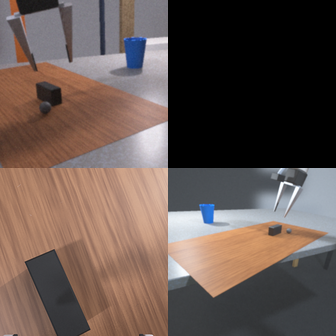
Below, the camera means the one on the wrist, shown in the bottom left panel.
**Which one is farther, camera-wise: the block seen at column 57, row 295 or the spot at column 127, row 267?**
spot at column 127, row 267

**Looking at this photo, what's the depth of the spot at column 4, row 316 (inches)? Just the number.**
8.1

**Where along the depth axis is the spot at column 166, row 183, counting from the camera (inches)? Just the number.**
9.4

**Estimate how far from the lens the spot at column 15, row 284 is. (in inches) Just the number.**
8.3

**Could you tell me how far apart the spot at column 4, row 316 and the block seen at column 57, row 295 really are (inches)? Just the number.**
2.7

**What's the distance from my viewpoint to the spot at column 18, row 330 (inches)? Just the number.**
8.1

